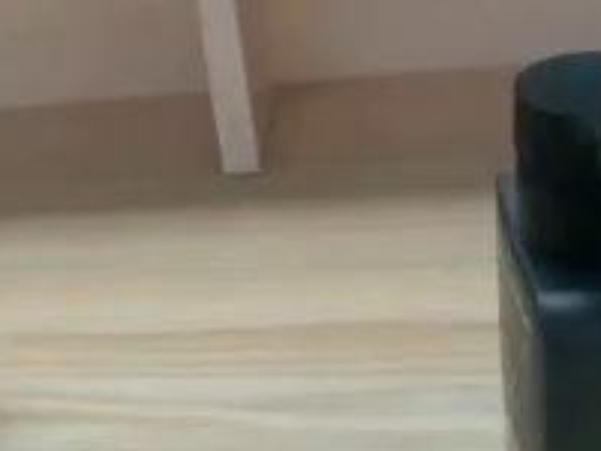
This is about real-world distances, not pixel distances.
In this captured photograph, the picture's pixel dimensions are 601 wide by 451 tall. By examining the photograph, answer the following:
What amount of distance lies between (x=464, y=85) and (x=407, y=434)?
9.49 inches

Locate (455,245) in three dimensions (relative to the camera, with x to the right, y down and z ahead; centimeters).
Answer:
(6.1, 0.8, 41.9)

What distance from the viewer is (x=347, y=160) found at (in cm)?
48.6

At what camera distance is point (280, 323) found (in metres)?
0.392

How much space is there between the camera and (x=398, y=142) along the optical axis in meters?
0.493

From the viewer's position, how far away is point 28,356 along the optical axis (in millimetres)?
392

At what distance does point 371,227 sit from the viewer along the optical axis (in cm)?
43.9

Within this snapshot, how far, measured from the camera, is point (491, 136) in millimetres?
485

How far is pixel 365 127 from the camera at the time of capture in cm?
50.8

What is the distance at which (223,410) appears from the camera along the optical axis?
355mm

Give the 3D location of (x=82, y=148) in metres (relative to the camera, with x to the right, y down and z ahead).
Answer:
(-0.121, -0.042, 0.535)

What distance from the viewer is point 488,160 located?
0.469 meters

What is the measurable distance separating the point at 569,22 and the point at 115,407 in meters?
0.307

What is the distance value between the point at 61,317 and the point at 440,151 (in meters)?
0.194

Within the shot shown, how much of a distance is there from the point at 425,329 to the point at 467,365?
0.024 metres

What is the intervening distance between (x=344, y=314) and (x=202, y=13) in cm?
15.1

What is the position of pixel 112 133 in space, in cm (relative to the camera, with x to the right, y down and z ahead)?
(-10.6, -5.1, 54.3)

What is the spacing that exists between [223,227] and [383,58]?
14.7 centimetres
